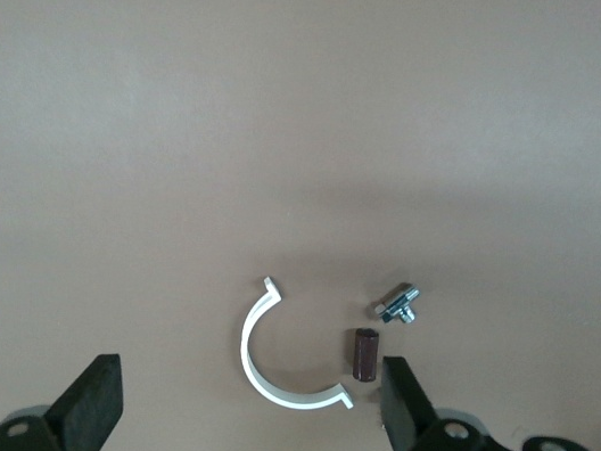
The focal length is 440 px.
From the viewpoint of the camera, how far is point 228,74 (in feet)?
1.671

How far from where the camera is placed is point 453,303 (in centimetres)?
58.9

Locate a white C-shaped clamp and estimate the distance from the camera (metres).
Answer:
[276,395], 0.568 metres

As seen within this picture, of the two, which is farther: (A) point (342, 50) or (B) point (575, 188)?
(B) point (575, 188)

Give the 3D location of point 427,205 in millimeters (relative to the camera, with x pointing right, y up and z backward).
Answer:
(159, 25, -562)

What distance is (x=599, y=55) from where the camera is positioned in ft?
1.803

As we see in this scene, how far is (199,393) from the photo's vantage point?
1.889ft

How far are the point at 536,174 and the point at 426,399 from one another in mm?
528

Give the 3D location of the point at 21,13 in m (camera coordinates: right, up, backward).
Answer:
(-0.316, 0.240, -0.474)

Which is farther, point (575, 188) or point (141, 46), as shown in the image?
point (575, 188)

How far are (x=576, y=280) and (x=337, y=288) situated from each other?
1.050 feet

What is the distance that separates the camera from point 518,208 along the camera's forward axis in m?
0.575

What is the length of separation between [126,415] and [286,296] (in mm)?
263

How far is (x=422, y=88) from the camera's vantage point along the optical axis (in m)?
0.535

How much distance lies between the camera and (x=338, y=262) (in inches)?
22.18

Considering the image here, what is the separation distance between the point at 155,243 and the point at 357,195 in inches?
10.11

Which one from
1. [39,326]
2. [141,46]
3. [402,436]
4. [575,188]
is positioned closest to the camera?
[402,436]

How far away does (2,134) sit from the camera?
495mm
